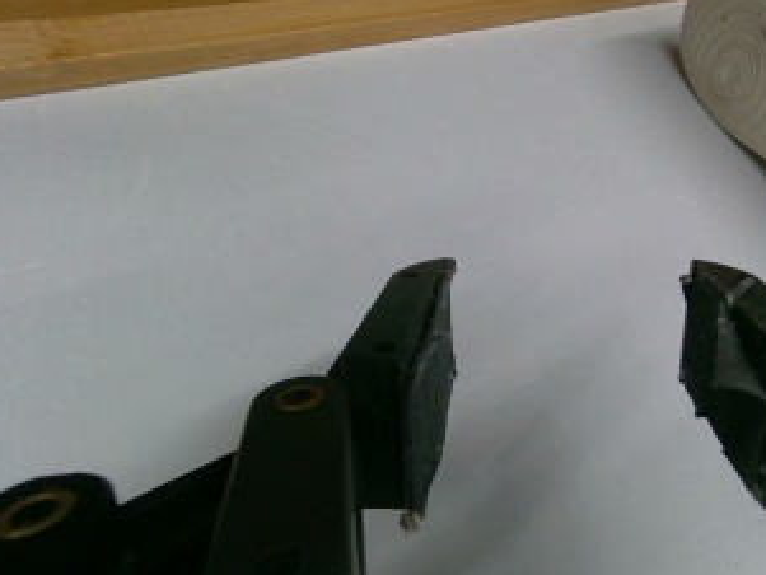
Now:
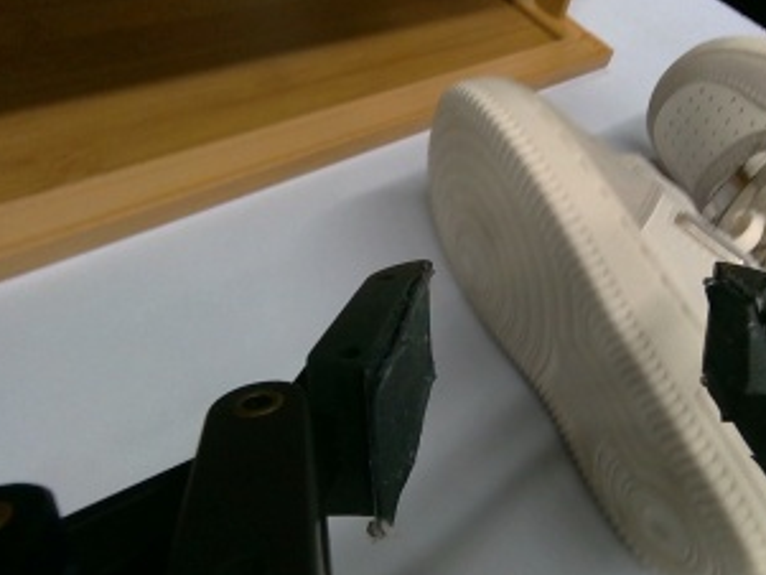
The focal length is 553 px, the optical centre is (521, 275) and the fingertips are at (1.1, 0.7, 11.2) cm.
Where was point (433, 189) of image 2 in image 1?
[691, 26]
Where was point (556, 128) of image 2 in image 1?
out of view
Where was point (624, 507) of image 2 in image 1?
out of view
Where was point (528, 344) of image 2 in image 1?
out of view
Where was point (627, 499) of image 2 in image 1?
out of view
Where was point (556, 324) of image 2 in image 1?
out of view
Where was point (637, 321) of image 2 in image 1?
out of view
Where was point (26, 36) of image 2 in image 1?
out of view
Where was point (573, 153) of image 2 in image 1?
out of view
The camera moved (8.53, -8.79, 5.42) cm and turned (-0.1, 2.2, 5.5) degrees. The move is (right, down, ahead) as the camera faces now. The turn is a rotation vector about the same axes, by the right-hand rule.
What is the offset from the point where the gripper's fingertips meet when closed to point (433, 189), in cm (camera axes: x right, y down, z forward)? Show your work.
Match in image 1: (691, 26)
Lens distortion: small
Without the rotation = (691, 26) rotated by (0.1, -2.2, -5.5) degrees = (644, 13)
Shift in x = 644 - 433 = 211 px
Pixels from centre = 644 - 521 = 123 px
Depth = (focal length × move right - pixels from centre × move ahead) / shift = (553 × 8.53 - 123 × 5.42) / 211 = (4717.09 - 666.66) / 211 = 4050.43 / 211 = 19.2 cm
Right of the camera = (x - centre x) × depth / focal length = (433 - 521) × 19.2 / 553 = -3.1 cm
Down from the camera = (y - centre y) × depth / focal length = (189 - 275) × 19.2 / 553 = -3.0 cm
From the fingertips = (right, down, depth) - fingertips = (-3.1, -3.0, 19.2) - (1.1, 0.7, 11.2) = (-4.2, -3.7, 8.0) cm
Between the fingers? no
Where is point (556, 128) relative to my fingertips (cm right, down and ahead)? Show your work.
Match in image 1: out of view, so can't triangulate
Estimated depth ≈ 14.6 cm
Right of the camera = (x - centre x) × depth / focal length = (556 - 521) × 14.6 / 553 = 0.9 cm
Down from the camera = (y - centre y) × depth / focal length = (128 - 275) × 14.6 / 553 = -3.9 cm
From the fingertips = (right, down, depth) - fingertips = (0.9, -3.9, 14.6) - (1.1, 0.7, 11.2) = (-0.2, -4.6, 3.4) cm
Between the fingers? no
